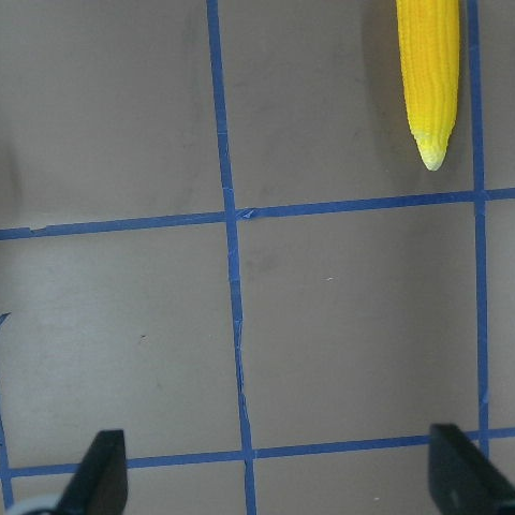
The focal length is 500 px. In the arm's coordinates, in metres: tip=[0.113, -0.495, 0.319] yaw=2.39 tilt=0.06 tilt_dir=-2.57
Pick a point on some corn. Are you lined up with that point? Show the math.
Corn: pixel (426, 21)
Spot straight below the gripper: (247, 303)
Offset right in the picture ≈ 0.150 m
Offset up in the picture ≈ 0.239 m
Picture right, in the arm's axes = (cos(yaw), sin(yaw)) = (cos(2.39), sin(2.39)) = (-0.731, 0.683)
Picture up, in the arm's axes = (-sin(yaw), cos(yaw)) = (-0.683, -0.731)
Move = offset right × picture right + offset up × picture up = 0.150 × (-0.731, 0.683) + 0.239 × (-0.683, -0.731) = (-0.273, -0.072) m
New position = tip + move = (0.113, -0.495) + (-0.273, -0.072) = (-0.160, -0.567) m
Distance to move = √((-0.273)² + (-0.072)²) = 0.282 m
Lined up (within 0.02 m)? 0.282 ≥ 0.02, so no
